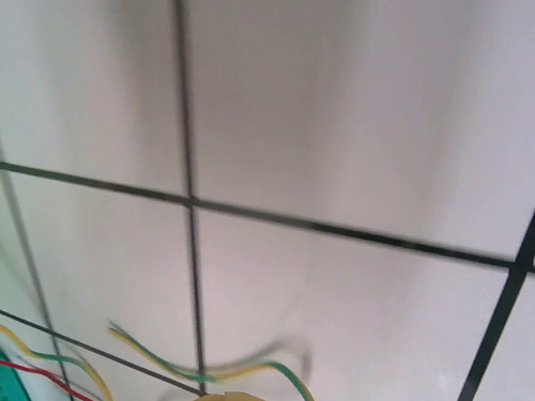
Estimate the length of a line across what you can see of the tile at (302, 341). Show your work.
Physical span ≈ 9.5 cm
Edges: (204, 322), (465, 374)
Span in pixels = √((465 - 204)² + (374 - 322)²) = 266 px
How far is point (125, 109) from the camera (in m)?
0.14
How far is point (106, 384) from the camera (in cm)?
24.2
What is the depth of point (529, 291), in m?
0.11
